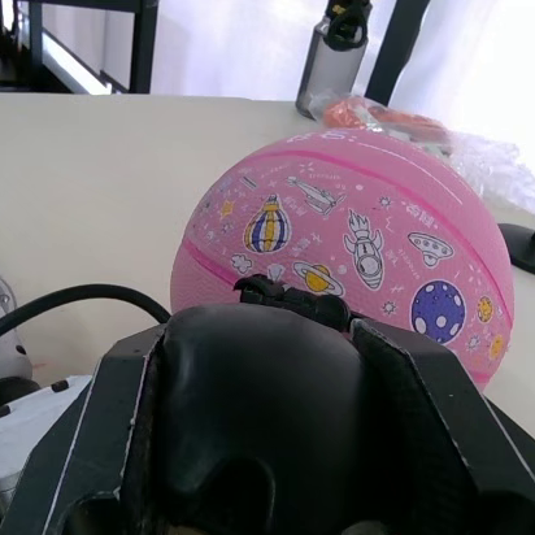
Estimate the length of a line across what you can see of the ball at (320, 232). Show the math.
Physical size ≈ 15.5 cm
Edge pixels: (200, 203), (512, 280)
Size in pixels = sqrt((512 - 200)^2 + (280 - 203)^2) = 321 px
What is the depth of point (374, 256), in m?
0.211
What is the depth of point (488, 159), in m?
0.597
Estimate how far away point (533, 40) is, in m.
0.765
